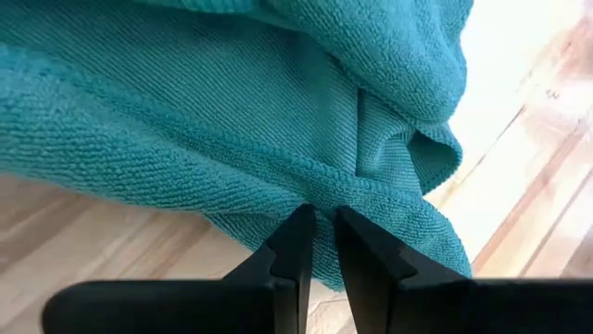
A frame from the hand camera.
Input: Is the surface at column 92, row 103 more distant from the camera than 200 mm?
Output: No
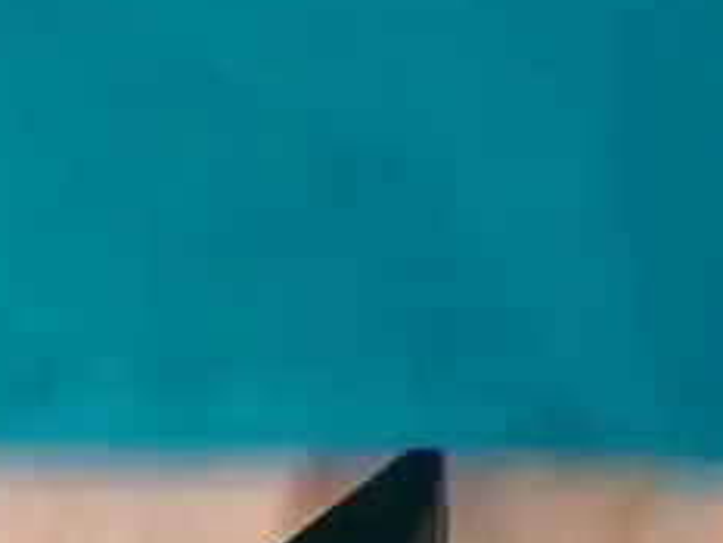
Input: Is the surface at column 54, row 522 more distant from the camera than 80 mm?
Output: Yes
